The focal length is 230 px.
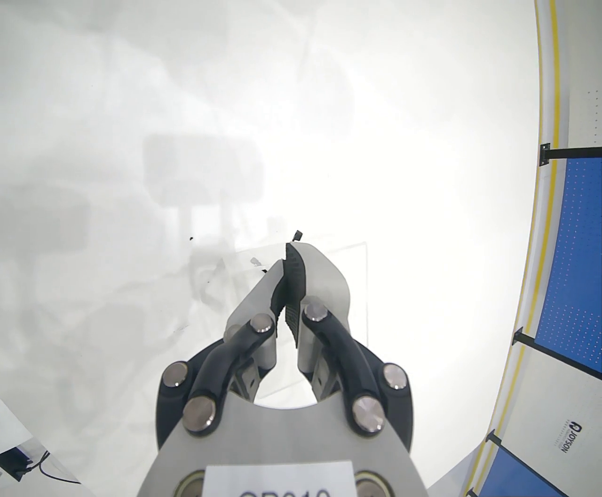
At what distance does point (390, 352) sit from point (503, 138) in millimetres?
278

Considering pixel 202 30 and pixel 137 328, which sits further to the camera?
pixel 137 328

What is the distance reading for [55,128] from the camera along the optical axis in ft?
0.36

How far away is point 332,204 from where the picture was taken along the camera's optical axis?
0.19 metres

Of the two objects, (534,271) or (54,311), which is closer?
(54,311)

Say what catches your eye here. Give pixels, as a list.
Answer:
- clear flat sheet (356, 273)

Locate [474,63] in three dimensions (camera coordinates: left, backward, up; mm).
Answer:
(-171, -213, 168)

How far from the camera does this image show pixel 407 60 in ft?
0.60

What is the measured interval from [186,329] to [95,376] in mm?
64

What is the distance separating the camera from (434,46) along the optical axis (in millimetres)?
191

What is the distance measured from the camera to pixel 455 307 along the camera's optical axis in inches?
11.58

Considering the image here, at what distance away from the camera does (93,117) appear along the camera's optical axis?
117mm

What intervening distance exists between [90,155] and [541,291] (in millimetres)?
2690

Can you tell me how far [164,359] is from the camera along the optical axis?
6.32 inches

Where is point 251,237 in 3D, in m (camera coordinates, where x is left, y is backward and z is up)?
(0.034, -0.167, -0.001)

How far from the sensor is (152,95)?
0.12m

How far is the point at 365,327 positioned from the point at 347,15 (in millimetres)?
261

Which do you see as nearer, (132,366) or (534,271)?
(132,366)
